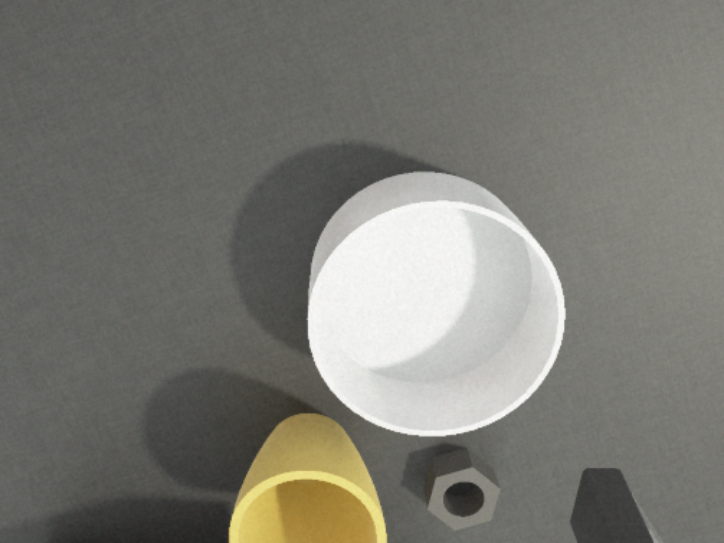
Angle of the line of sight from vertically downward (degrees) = 21°
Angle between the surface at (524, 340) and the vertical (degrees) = 1°
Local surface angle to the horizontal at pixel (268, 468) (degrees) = 85°
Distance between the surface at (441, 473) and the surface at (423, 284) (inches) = 4 in
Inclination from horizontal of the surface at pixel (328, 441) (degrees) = 79°
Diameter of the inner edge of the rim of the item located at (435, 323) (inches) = 4 in
